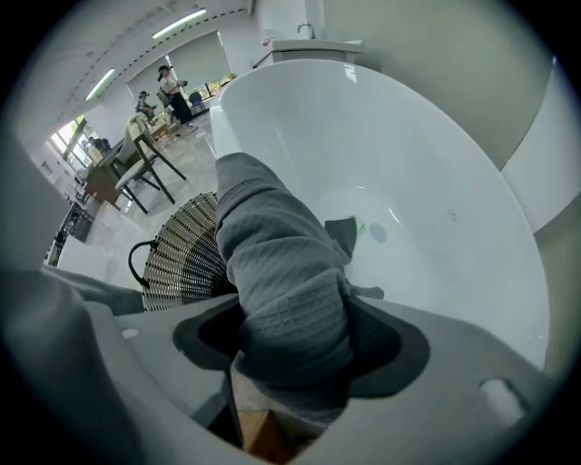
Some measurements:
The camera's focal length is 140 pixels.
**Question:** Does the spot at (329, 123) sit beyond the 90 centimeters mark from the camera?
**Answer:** no

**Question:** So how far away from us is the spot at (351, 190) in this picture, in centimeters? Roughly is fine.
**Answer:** 64

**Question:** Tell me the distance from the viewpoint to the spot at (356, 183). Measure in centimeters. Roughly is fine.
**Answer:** 63

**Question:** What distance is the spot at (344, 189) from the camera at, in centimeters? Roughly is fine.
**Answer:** 64

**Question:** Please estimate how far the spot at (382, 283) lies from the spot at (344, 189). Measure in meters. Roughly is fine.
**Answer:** 0.46

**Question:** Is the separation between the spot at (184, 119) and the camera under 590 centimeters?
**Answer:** yes

